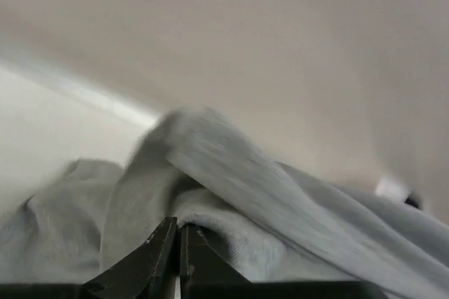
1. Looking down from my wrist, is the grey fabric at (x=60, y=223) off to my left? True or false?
true
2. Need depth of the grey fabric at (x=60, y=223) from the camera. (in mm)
325 mm
